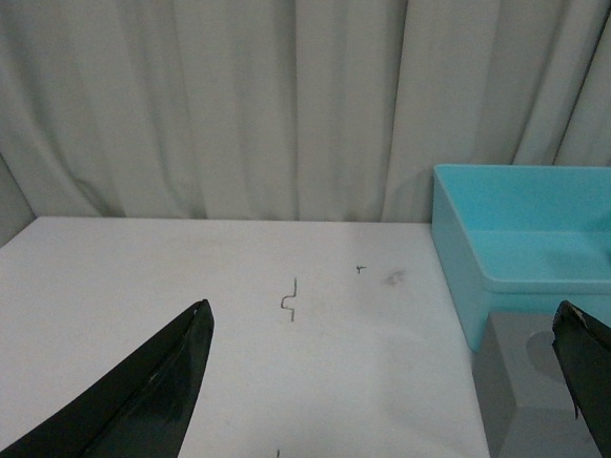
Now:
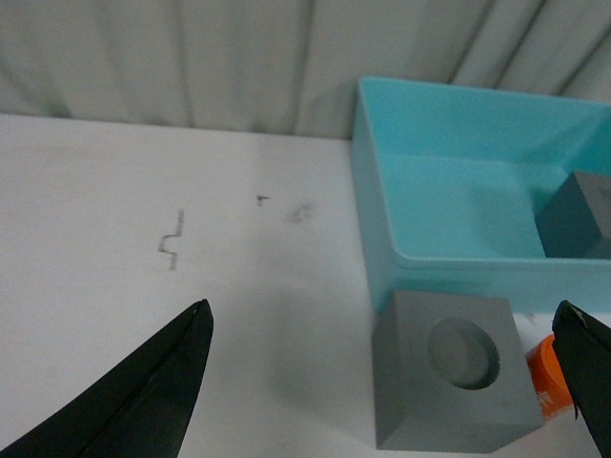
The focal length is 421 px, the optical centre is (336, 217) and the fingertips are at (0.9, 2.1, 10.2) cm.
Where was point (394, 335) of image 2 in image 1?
[494, 348]
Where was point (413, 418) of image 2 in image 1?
[523, 416]
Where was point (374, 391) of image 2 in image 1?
[482, 417]
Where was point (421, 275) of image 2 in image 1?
[512, 301]
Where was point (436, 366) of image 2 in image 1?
[538, 367]
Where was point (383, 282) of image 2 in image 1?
[477, 314]
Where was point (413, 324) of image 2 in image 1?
[511, 336]
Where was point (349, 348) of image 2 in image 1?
[453, 382]
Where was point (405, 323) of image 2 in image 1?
[503, 335]
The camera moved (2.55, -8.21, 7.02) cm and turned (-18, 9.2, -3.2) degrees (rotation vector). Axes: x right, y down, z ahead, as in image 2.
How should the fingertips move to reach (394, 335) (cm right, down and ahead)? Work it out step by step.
Same point in image 1: (494, 348)
Lens distortion: small
Corrected for the turn = (494, 348) rotated by (18, -9.2, 3.2) degrees = (412, 215)
Shift in y = 215 − 335 = -120 px
Pixels from centre = 215 − 217 = -2 px
Depth = (focal length × move down − pixels from centre × move ahead) ÷ shift = (421 × (-8.21) − (-2) × 7.02) ÷ (-120) = (-3456.41 − (-14.04)) ÷ (-120) = -3442.37 ÷ (-120) = 28.7 cm
Right of the camera = (x − centre x) × depth ÷ focal length = (394 − 336) × 28.7 ÷ 421 = 4.0 cm
Down from the camera = (y − centre y) × depth ÷ focal length = (335 − 217) × 28.7 ÷ 421 = 8.0 cm
Offset = (right, down, depth) − fingertips = (4.0, 8.0, 28.7) − (0.9, 2.1, 10.2) = (3.1, 5.9, 18.5) cm
Would the fingertips close on that exact spot? no
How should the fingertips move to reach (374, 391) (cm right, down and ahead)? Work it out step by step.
Same point in image 1: (482, 417)
Lens distortion: small
Corrected for the turn = (482, 417) rotated by (18, -9.2, 3.2) degrees = (393, 272)
Shift in y = 272 − 391 = -119 px
Pixels from centre = 272 − 217 = 55 px
Depth = (focal length × move down − pixels from centre × move ahead) ÷ shift = (421 × (-8.21) − 55 × 7.02) ÷ (-119) = (-3456.41 − 386.1) ÷ (-119) = -3842.51 ÷ (-119) = 32.3 cm
Right of the camera = (x − centre x) × depth ÷ focal length = (374 − 336) × 32.3 ÷ 421 = 2.9 cm
Down from the camera = (y − centre y) × depth ÷ focal length = (391 − 217) × 32.3 ÷ 421 = 13.3 cm
Offset = (right, down, depth) − fingertips = (2.9, 13.3, 32.3) − (0.9, 2.1, 10.2) = (2.0, 11.2, 22.1) cm
Would the fingertips close on that exact spot? no
